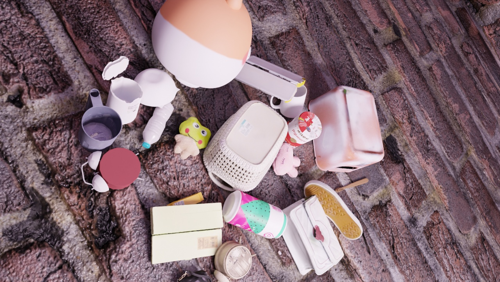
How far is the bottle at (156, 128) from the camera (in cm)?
93.0
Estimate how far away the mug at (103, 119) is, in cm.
82.7
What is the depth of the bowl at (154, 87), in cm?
93.3
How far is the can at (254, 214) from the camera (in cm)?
97.0
